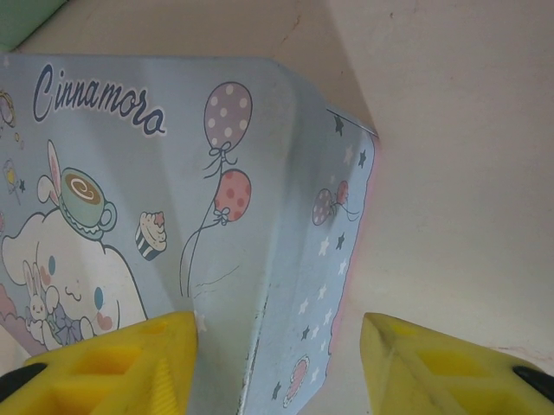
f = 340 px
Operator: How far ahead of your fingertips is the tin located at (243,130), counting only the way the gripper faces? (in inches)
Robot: Approximately 0.4 inches.
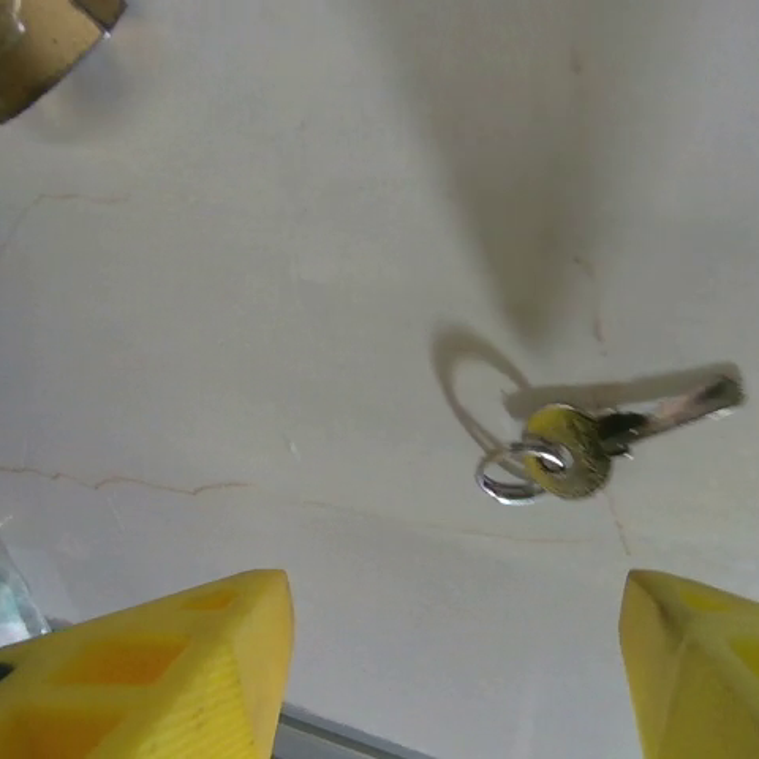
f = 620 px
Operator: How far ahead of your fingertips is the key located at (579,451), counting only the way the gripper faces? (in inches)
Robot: Approximately 0.5 inches.
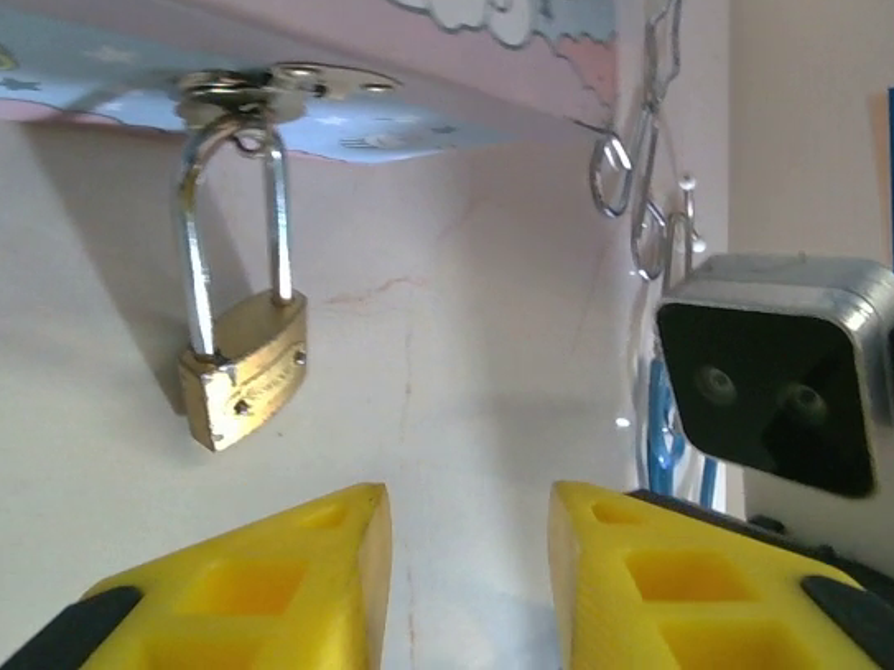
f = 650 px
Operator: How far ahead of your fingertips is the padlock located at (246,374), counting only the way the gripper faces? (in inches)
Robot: Approximately 1.6 inches.
